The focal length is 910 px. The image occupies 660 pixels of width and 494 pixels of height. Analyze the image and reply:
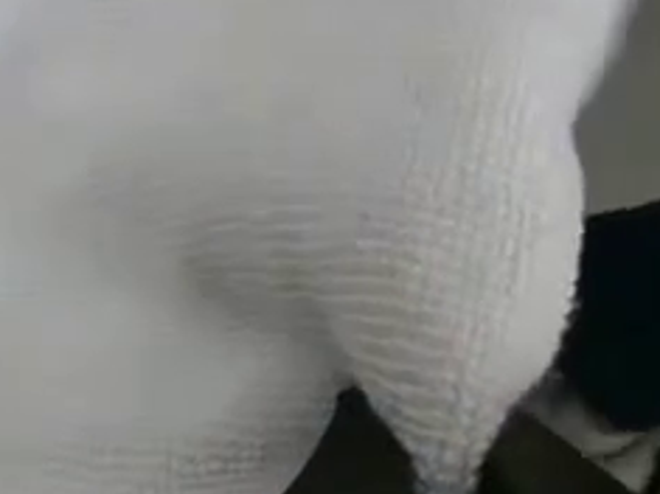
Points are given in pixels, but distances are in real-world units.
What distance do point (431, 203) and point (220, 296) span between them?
42mm

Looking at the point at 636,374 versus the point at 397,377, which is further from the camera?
the point at 636,374

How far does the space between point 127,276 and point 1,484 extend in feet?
0.149

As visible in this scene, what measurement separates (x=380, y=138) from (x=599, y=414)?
2.391ft

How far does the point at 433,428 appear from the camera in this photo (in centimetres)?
9.0

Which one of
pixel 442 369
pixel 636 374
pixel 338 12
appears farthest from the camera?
pixel 636 374

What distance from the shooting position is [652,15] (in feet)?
4.836

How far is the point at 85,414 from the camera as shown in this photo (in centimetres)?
14.5

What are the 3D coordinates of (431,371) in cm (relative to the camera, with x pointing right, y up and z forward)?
(1.1, -1.3, 9.6)

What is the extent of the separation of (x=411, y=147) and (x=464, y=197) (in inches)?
0.41

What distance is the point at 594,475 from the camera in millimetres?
79

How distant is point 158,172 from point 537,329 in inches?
2.62

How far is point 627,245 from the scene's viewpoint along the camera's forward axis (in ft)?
2.136

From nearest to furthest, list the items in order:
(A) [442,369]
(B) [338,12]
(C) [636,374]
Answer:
1. (A) [442,369]
2. (B) [338,12]
3. (C) [636,374]

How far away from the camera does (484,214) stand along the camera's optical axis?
9.9 cm

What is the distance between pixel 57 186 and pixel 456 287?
0.288 feet

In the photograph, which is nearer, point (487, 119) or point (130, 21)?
point (487, 119)

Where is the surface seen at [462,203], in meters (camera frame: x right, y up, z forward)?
(0.014, 0.005, 0.100)

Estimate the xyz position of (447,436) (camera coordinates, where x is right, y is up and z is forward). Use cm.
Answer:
(1.2, -1.9, 8.9)

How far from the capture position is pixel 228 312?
0.130 m

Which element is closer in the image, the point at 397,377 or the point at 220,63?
the point at 397,377

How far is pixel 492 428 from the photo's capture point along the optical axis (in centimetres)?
9.0

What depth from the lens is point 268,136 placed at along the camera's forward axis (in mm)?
123
